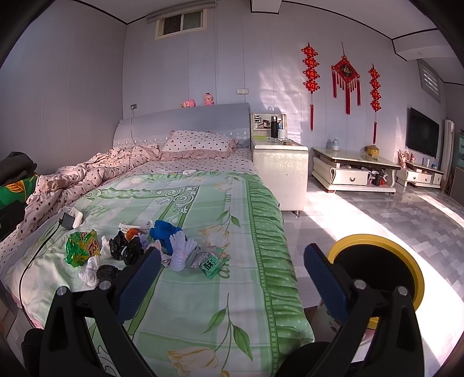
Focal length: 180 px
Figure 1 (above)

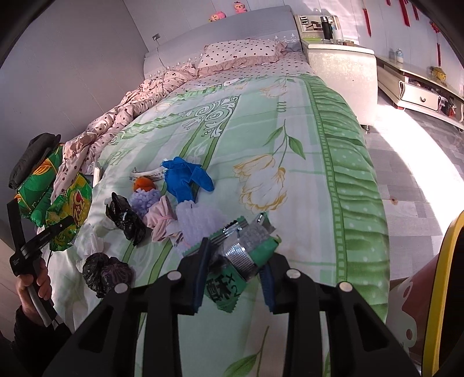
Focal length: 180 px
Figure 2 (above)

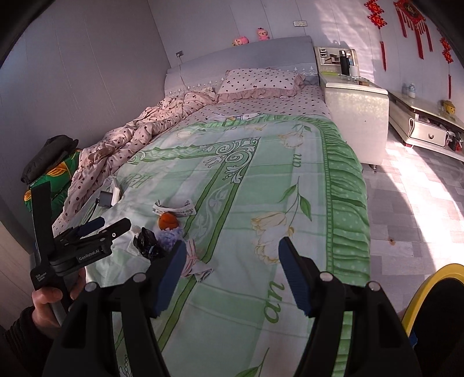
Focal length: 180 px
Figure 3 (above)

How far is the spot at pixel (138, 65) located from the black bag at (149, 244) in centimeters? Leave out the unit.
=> 248.8
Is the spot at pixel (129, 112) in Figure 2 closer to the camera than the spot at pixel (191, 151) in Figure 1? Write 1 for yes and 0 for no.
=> 1
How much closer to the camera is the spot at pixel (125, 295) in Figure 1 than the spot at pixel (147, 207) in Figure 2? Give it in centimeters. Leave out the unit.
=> 21.5
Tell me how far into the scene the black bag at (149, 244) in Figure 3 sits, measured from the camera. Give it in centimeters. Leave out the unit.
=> 32.5
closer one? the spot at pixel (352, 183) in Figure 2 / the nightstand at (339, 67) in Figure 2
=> spot at pixel (352, 183) in Figure 2
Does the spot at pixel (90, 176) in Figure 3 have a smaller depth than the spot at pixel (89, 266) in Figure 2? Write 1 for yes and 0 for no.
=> 0
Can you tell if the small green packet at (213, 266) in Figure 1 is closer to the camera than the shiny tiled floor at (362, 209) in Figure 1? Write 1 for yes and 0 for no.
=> 1
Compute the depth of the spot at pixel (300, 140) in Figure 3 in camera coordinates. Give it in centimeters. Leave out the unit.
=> 50.6
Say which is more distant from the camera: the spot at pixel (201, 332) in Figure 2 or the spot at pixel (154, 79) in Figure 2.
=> spot at pixel (154, 79) in Figure 2
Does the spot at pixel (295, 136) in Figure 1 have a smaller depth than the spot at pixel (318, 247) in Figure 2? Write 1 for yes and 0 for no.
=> 0
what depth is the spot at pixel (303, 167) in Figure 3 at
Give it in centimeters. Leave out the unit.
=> 41.3
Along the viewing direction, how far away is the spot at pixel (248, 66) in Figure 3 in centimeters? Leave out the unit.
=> 153.1
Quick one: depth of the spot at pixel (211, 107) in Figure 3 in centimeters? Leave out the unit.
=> 145.7
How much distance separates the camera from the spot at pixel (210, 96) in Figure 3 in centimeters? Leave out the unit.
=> 157.6
